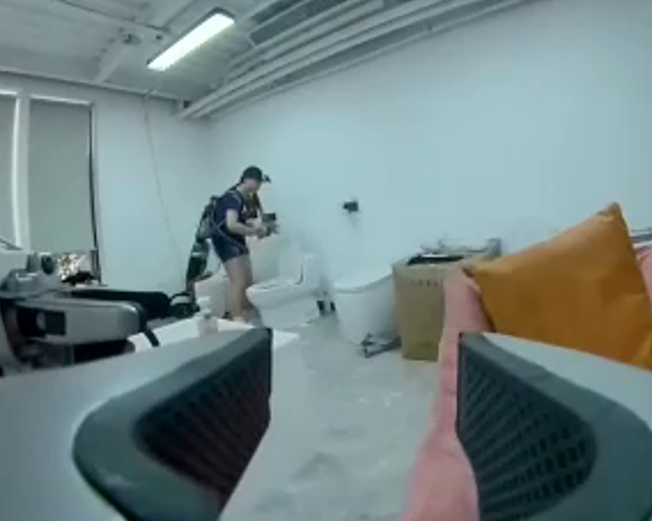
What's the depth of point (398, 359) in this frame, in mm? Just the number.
2327
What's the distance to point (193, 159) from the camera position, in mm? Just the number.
4276
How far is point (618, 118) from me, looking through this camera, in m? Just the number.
1.780
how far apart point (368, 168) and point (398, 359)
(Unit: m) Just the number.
1.681
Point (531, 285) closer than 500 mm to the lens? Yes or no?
no
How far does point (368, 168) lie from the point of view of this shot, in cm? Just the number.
307.7
